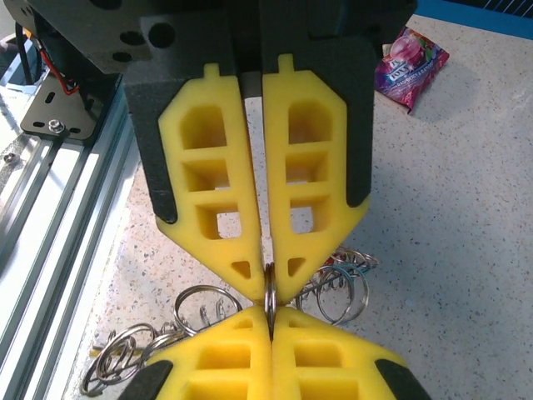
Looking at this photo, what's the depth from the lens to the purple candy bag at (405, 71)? Approximately 41.1 centimetres
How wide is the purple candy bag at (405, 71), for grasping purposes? Approximately 6.7 centimetres
